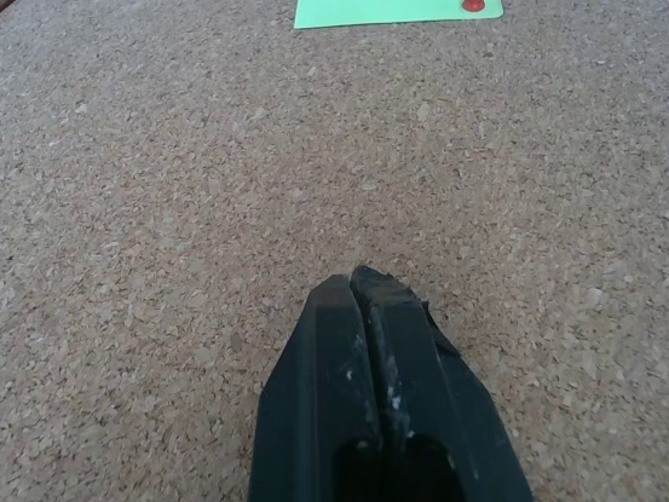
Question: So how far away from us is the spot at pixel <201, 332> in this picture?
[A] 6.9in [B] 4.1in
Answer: [B] 4.1in

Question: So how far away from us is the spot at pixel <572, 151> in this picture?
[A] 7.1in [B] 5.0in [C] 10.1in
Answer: [B] 5.0in

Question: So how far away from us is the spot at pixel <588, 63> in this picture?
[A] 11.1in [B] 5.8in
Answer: [B] 5.8in

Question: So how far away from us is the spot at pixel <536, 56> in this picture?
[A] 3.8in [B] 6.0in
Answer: [B] 6.0in

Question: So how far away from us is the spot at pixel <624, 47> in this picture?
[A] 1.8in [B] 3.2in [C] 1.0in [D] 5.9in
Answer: [D] 5.9in

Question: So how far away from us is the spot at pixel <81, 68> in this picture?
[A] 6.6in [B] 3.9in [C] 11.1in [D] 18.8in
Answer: [A] 6.6in

